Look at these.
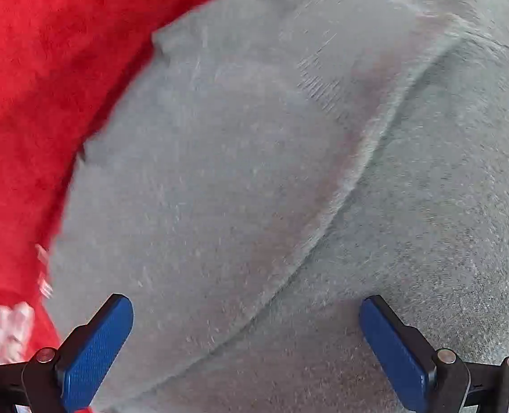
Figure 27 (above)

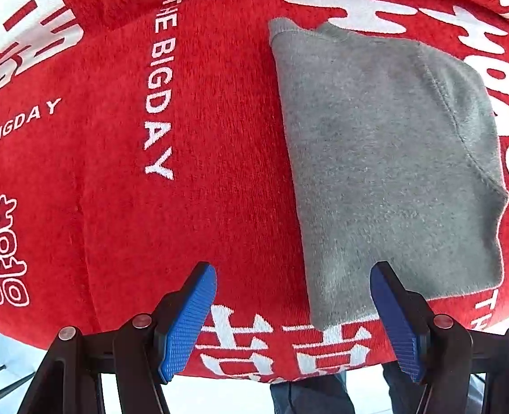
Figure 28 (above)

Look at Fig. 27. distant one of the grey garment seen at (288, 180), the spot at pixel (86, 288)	the spot at pixel (86, 288)
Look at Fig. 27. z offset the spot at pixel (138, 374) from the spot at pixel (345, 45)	5.3 cm
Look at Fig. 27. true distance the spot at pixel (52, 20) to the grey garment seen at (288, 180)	17.6 cm
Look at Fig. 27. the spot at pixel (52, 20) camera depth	10.7 cm
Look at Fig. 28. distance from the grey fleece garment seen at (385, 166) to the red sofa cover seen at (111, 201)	28.2 cm
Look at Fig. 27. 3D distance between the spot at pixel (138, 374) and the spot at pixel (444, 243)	20.3 cm
